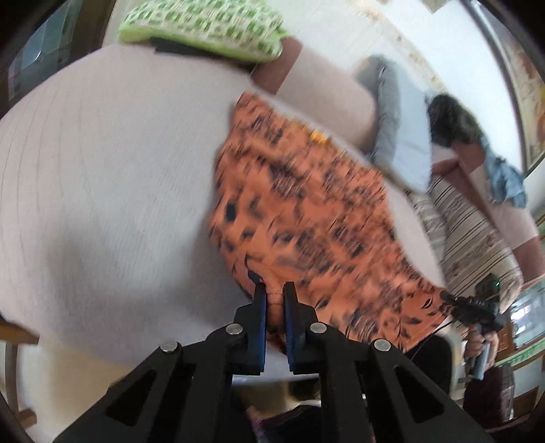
**Camera distance of the spot at pixel (225, 141)?**
About 30.7 cm.

**Which lies at a shorter distance from the camera: the orange garment at (306, 211) or the grey pillow at (402, 129)?**
The orange garment.

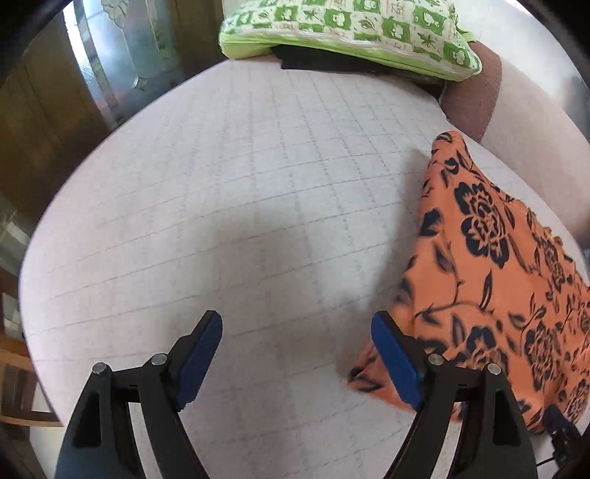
**Camera distance of the spot at pixel (432, 185)?**
About 16.2 cm.

**Which lies at a shorter distance from the camera: the spot at pixel (384, 140) or the spot at pixel (443, 169)?**
The spot at pixel (443, 169).

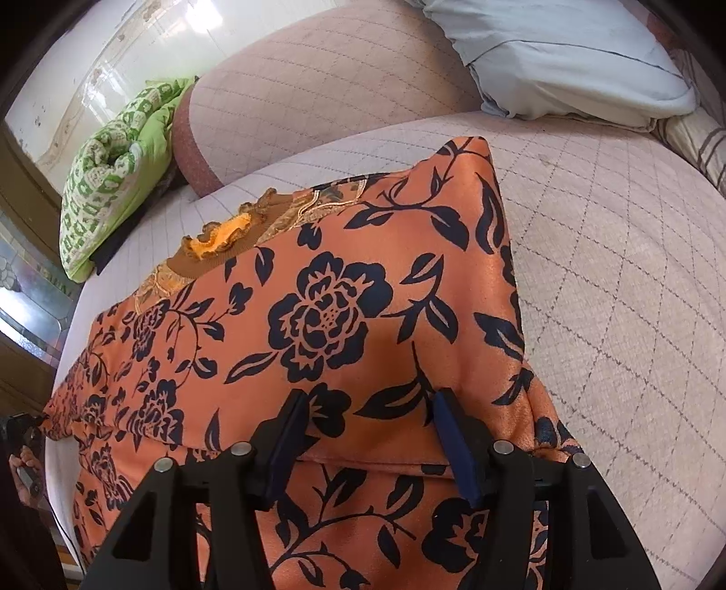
**Camera distance of the spot at pixel (532, 142)?**
About 20.3 cm.

**Which lies at a shorter distance from the camera: the spot at pixel (267, 517) or the spot at pixel (309, 288)?**
The spot at pixel (267, 517).

